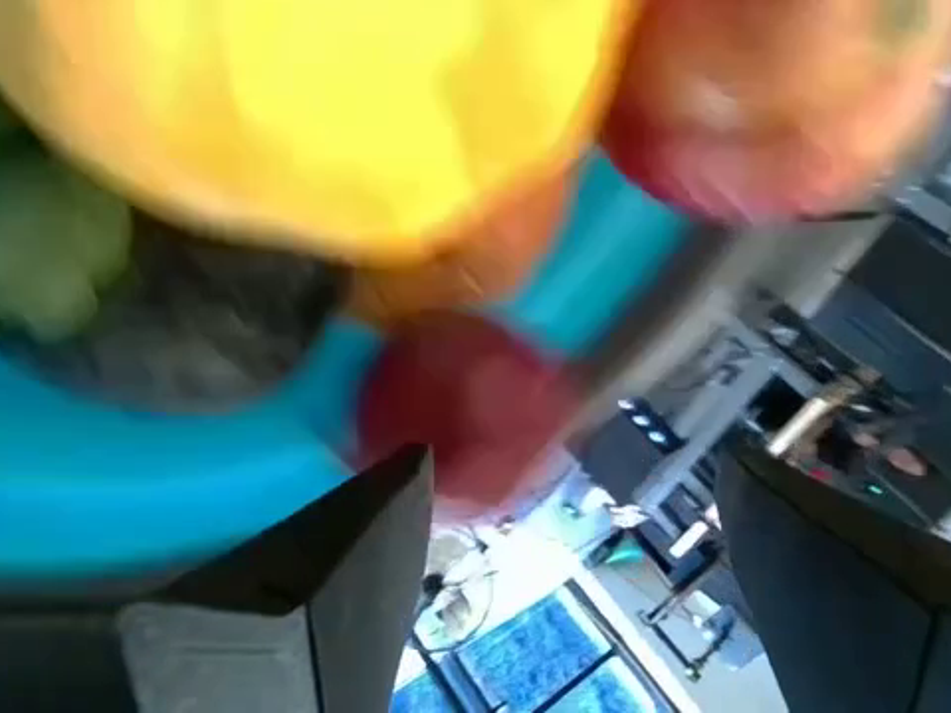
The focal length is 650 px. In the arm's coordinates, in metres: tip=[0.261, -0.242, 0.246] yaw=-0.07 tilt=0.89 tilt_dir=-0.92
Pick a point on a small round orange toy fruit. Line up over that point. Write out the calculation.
Small round orange toy fruit: pixel (781, 96)
Where the gripper would land: (493, 380)
Offset right in the image ≈ 0.044 m
Offset up in the image ≈ 0.046 m
Image right, in the arm's axes = (cos(yaw), sin(yaw)) = (cos(-0.07), sin(-0.07)) = (0.998, -0.070)
Image up, in the arm's axes = (-sin(yaw), cos(yaw)) = (0.070, 0.998)
Move = offset right × image right + offset up × image up = 0.044 × (0.998, -0.070) + 0.046 × (0.070, 0.998) = (0.047, 0.043) m
New position = tip + move = (0.261, -0.242) + (0.047, 0.043) = (0.308, -0.199) m
Distance to move = √(0.047² + 0.043²) = 0.064 m
Lined up already (within 0.02 m)? 0.064 ≥ 0.02, so no
